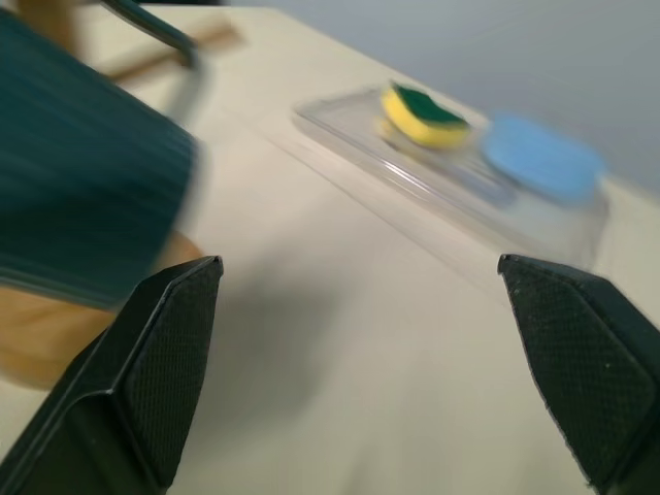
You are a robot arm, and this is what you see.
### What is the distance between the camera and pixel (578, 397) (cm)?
7.2 cm

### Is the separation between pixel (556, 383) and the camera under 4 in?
yes

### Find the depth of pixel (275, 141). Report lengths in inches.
15.9 in

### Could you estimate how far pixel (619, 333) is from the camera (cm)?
6.3 cm

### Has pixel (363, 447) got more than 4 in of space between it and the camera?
yes

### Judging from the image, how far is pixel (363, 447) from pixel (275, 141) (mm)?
297 mm

